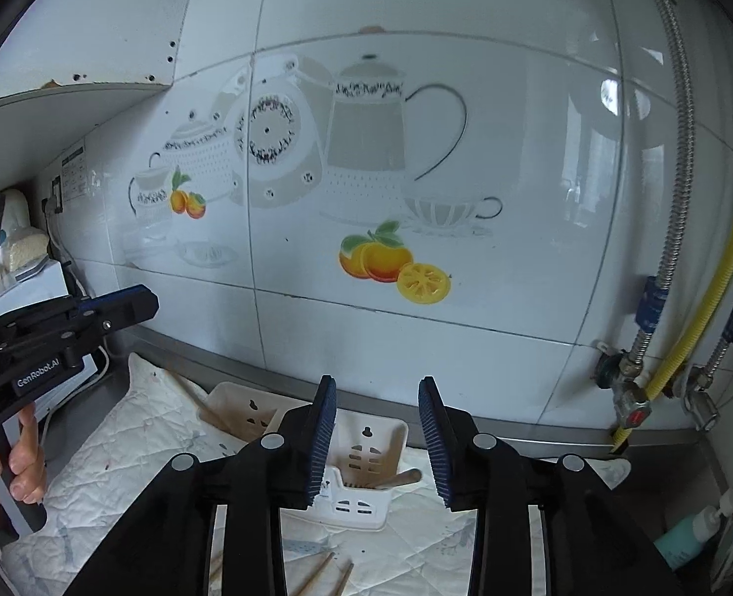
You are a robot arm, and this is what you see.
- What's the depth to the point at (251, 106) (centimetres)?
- 23.3 centimetres
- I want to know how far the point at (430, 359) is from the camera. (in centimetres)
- 29.0 centimetres
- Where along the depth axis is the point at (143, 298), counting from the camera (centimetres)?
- 15.1 centimetres
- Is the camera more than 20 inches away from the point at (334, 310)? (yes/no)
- No
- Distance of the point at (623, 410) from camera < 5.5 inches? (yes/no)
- No
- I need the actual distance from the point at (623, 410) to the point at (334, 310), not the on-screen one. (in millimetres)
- 291 millimetres
